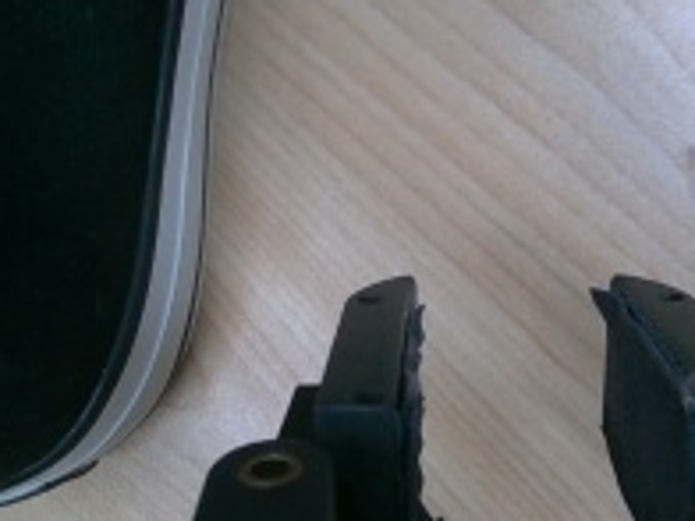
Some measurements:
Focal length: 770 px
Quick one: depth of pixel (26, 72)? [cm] Roughly 11.0 centimeters from the viewpoint.
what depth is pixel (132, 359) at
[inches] 5.1 inches.
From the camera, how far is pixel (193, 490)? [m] Close to 0.160 meters.
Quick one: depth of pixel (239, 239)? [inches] Pixel (239, 239) sits about 6.2 inches away.
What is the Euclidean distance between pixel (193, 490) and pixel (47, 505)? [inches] Around 1.2 inches.
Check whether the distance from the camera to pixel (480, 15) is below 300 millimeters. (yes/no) Yes
